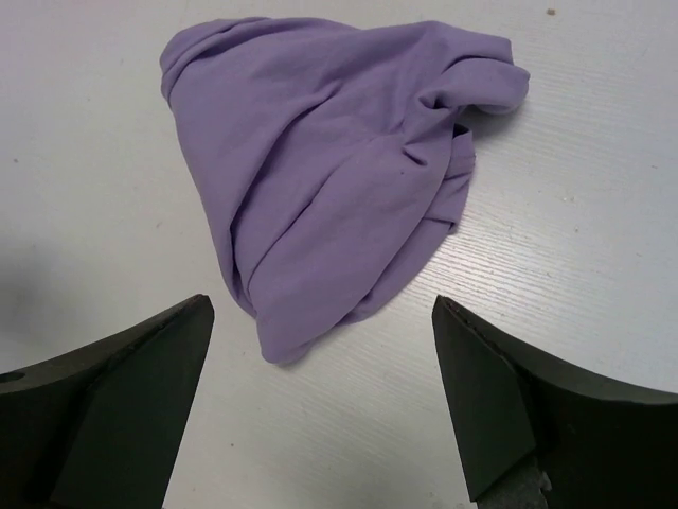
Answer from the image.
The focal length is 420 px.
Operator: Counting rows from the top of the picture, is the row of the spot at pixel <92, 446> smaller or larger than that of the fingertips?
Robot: The row number is larger for the spot at pixel <92, 446>.
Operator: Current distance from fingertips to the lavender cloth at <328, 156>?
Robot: My estimate: 0.168 meters.
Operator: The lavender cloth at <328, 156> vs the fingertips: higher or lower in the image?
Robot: In the image, the lavender cloth at <328, 156> appears higher than the fingertips.
